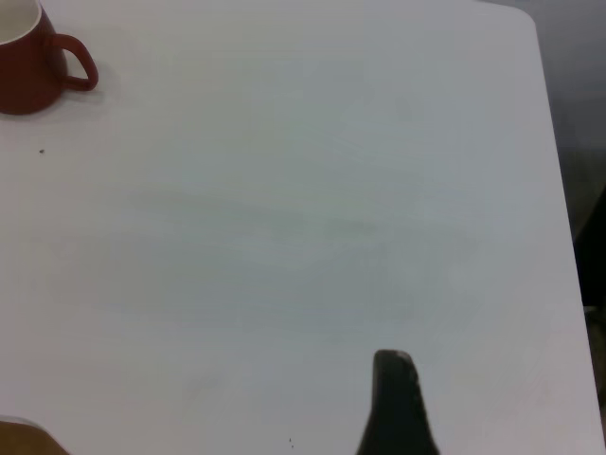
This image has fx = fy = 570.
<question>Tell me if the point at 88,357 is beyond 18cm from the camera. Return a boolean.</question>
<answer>True</answer>
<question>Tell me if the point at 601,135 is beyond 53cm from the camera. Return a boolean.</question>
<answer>True</answer>
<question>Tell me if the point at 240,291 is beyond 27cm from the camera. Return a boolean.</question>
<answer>True</answer>
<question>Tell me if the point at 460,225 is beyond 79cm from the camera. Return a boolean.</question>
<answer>False</answer>
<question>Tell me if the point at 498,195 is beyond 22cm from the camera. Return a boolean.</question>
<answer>True</answer>
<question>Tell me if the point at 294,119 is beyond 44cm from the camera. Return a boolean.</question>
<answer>True</answer>
